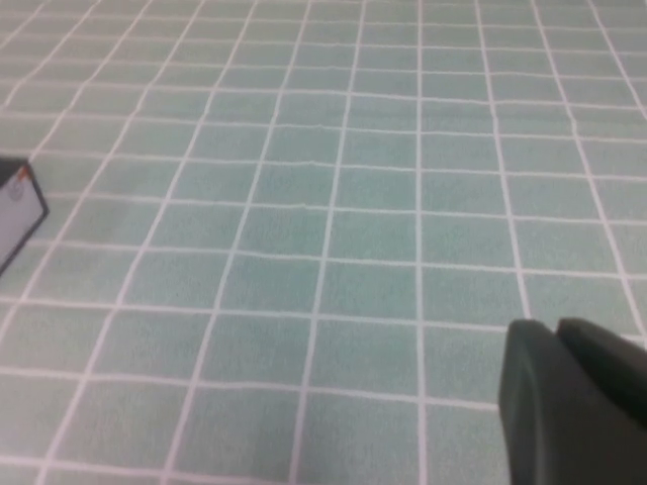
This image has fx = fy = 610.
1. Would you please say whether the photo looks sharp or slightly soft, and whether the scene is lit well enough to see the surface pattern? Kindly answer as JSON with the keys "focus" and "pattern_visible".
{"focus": "slightly soft", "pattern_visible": true}
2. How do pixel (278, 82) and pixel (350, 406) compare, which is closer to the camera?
Pixel (350, 406).
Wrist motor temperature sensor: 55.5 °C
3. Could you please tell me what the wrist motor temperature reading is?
The wrist motor temperature reading is 55.5 °C.
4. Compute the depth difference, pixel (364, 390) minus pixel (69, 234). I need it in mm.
-79 millimeters.
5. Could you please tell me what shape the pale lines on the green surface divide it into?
Squares, in a grid
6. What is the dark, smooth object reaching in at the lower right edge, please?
Part of the gripper
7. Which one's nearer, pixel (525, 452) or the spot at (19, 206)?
Pixel (525, 452).
